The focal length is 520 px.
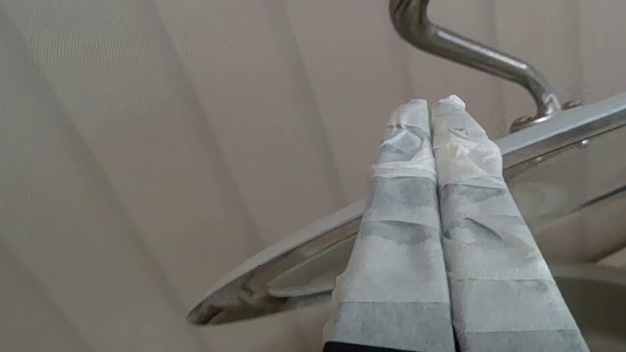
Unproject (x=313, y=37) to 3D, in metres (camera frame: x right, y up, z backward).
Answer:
(0.001, 0.090, -0.335)

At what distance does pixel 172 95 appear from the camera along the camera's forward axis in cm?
33.4

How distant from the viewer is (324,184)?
39.7 centimetres

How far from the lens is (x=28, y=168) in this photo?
1.106ft

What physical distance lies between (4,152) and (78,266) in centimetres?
9.4

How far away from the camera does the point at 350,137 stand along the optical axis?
381 mm

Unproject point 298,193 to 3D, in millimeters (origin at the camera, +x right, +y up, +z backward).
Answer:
(-9, -13, -395)

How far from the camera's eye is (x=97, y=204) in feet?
1.18

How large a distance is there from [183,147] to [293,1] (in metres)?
0.12

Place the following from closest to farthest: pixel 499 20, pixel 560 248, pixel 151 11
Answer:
1. pixel 151 11
2. pixel 499 20
3. pixel 560 248

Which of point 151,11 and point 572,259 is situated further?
point 572,259

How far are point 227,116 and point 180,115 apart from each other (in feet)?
0.10

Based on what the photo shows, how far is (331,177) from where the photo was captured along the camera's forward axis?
395 millimetres

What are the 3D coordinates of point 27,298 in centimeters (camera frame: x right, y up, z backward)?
(-19.2, -8.3, -38.5)

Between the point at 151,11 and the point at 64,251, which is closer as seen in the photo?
the point at 151,11

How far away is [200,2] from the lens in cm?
30.9

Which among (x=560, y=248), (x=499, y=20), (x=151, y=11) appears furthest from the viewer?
(x=560, y=248)

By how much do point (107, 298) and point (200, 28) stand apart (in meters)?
0.21

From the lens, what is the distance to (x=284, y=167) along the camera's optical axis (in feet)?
1.25

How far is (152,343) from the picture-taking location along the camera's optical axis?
0.43 meters

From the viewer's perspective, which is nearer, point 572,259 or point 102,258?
point 102,258

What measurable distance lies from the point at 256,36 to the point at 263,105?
4.7cm

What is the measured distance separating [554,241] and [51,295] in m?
0.42
